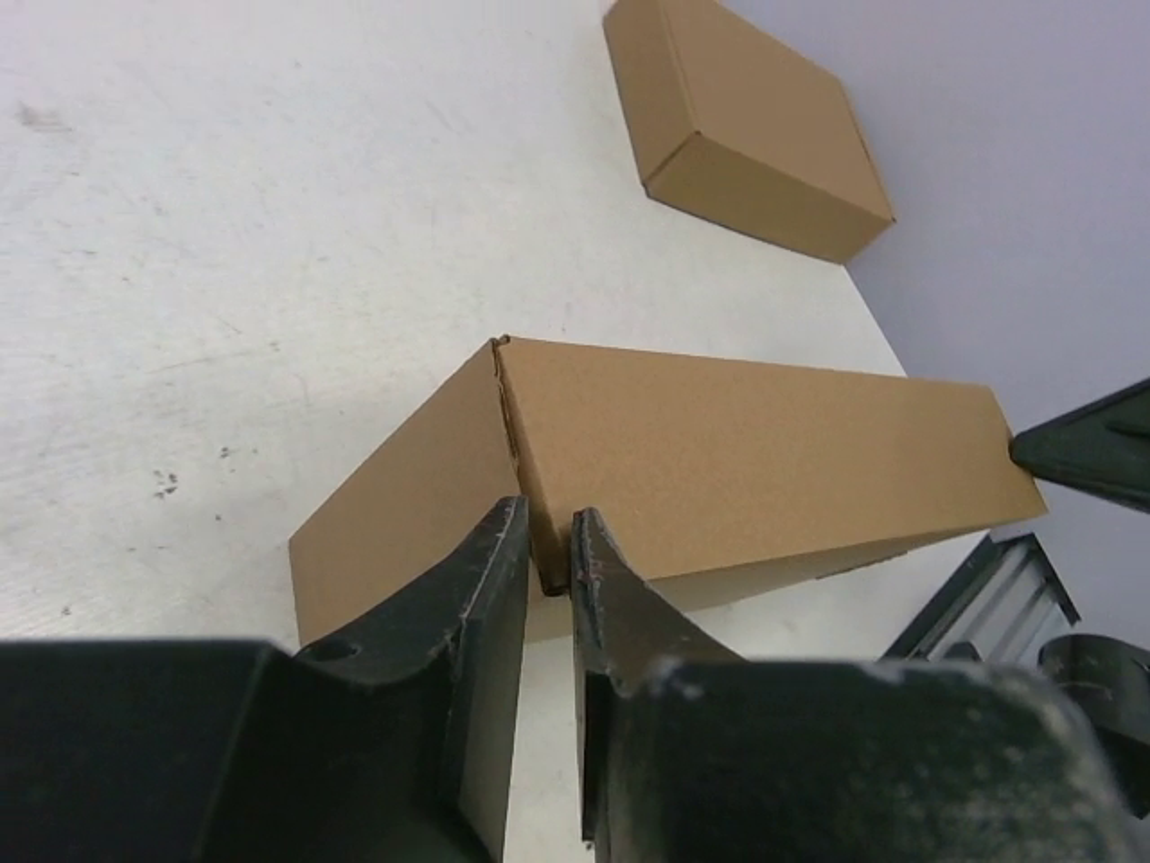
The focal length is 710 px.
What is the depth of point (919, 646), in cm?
50.8
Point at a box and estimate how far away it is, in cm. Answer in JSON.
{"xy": [741, 477], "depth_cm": 18.1}
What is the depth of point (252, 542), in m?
0.284
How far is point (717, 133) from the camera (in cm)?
50.1
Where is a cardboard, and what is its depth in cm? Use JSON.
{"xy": [748, 142], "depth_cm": 52.2}
